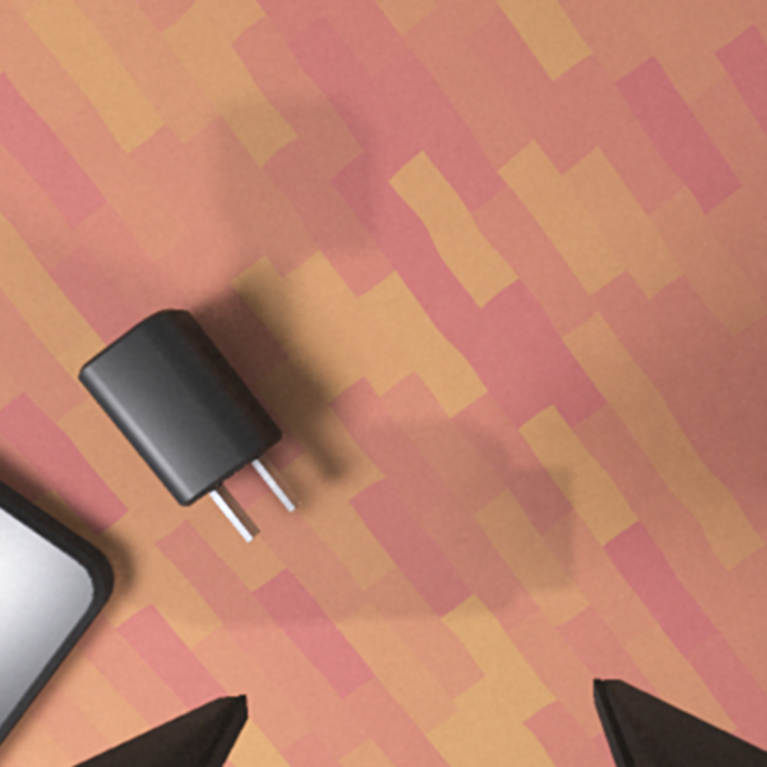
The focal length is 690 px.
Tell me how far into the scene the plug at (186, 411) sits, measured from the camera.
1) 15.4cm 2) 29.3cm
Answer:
1
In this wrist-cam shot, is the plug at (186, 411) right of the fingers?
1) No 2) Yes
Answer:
1
